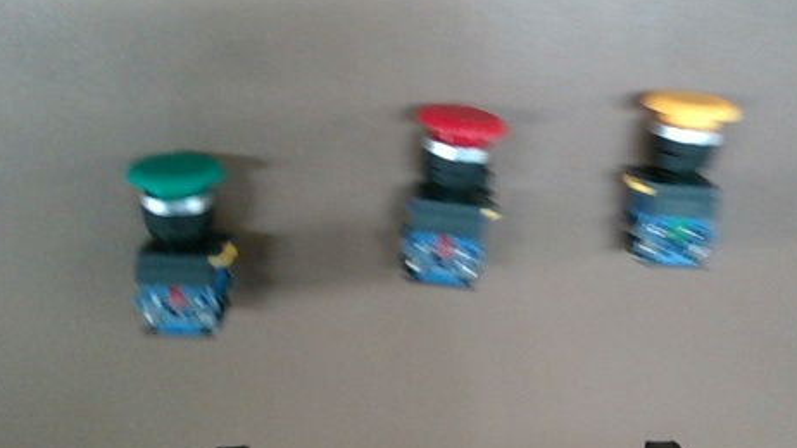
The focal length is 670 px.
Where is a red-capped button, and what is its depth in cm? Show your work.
Position in the image: (459, 124)
Edges: (419, 121), (506, 129)
Span in pixels = sqrt((506 - 419)^2 + (129 - 121)^2) = 87 px
Physical span: about 3.8 cm
Depth = focal length * physical span / span in pixels = 670 * 3.8 / 87 = 29.3 cm
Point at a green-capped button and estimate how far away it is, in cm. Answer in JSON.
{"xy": [171, 174], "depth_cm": 28.2}
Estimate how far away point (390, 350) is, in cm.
34.3
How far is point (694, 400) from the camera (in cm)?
36.9
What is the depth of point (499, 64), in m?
0.304
